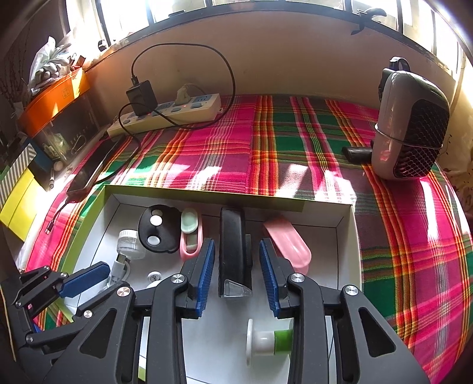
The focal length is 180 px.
Suppose a leash fixed at the camera lets a toy go as far as the white-and-green knob at most. Could the toy get to the upright black block @ x=233, y=250? Answer in JSON.
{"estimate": "no"}
If this photo were rotated 90 degrees counterclockwise, would the plaid cloth @ x=310, y=142 end up nearer the bottom or top? Answer in JSON.
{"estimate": "top"}
